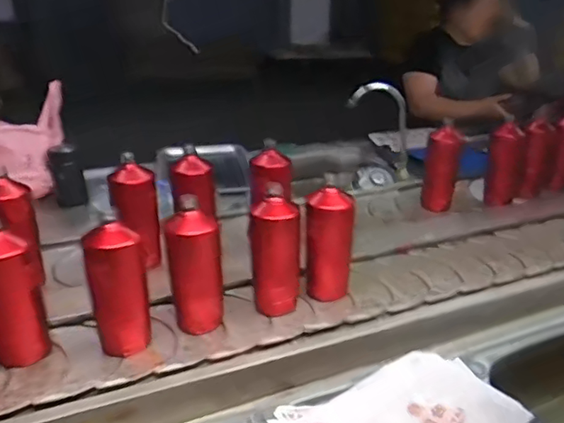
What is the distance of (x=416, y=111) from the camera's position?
2.111 meters

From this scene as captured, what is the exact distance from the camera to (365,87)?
1.471 meters

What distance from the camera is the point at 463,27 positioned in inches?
75.65

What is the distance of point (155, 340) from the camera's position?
82.6 centimetres

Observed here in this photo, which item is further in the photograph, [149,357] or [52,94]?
[52,94]

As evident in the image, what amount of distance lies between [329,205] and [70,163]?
76.0 cm

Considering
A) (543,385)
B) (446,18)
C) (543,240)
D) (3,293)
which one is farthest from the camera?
(446,18)

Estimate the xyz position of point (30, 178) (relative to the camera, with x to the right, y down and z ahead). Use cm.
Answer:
(-58.2, -7.6, 131.2)

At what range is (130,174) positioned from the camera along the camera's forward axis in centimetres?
98.2

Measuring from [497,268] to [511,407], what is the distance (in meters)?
0.396

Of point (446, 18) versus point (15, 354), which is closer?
point (15, 354)

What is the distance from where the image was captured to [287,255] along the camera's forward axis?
0.867 meters

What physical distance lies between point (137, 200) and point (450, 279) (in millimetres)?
594

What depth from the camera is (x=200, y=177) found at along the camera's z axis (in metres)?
1.054

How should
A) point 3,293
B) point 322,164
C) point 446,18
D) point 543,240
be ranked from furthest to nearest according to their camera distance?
point 446,18, point 322,164, point 543,240, point 3,293

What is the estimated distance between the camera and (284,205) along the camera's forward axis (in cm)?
83.4

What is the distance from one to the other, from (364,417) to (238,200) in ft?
2.391

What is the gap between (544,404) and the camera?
0.977m

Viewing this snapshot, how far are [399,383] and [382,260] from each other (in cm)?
34.2

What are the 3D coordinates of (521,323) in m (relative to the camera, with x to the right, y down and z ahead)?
(0.460, 0.214, 1.017)

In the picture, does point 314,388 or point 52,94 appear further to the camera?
point 52,94

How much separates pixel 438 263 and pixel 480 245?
12.7cm

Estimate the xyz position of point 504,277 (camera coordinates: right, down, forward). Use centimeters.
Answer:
(42.3, 12.5, 101.5)
